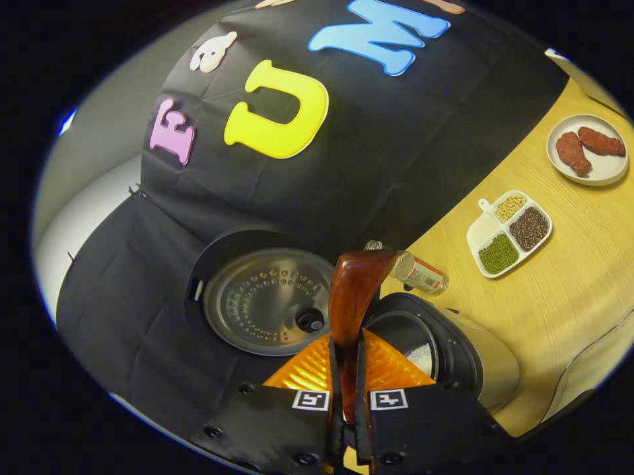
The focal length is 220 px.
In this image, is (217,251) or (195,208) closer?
(217,251)

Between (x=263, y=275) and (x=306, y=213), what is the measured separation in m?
0.47

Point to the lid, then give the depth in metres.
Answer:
(267, 300), 0.268 metres

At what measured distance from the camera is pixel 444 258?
0.44 metres

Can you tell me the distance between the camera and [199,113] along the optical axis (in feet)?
1.97

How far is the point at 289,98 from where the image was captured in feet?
1.60

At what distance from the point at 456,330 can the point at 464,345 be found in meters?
0.02

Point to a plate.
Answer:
(597, 161)

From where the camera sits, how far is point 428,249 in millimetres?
523

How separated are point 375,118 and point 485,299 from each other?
0.54 metres

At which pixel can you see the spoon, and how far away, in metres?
(354, 287), 0.097 metres

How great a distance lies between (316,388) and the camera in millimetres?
71

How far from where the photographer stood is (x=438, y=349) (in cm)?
14.1

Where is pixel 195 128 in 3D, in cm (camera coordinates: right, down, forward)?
(-52.4, -49.7, 64.8)

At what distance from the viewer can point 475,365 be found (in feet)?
0.32

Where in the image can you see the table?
(584, 276)

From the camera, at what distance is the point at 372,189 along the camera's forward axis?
58.9 cm

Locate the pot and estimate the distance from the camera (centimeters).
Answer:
(444, 346), 13.8 centimeters

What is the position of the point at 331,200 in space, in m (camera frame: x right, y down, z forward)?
(0.042, -0.130, 0.650)

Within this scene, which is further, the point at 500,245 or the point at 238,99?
the point at 238,99

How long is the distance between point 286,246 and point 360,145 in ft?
1.42

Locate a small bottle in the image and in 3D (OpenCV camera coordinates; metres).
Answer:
(417, 273), at (0.189, 0.078, 0.362)

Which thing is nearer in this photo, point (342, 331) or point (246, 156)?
point (342, 331)
